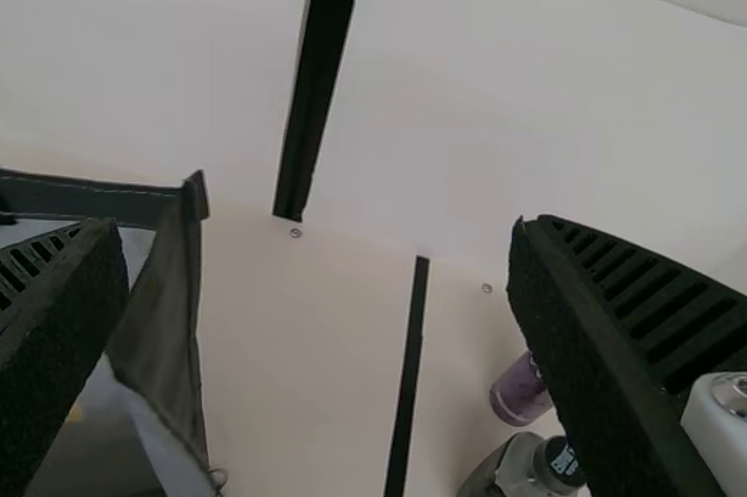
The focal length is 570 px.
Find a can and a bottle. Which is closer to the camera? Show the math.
Can: at (522, 390), depth ~ 57.0 cm
Bottle: at (516, 496), depth ~ 44.7 cm
Comparison: 44.7 < 57.0
Closer: bottle
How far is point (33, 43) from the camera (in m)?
0.59
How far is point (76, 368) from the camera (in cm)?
9.3
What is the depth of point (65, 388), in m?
0.09
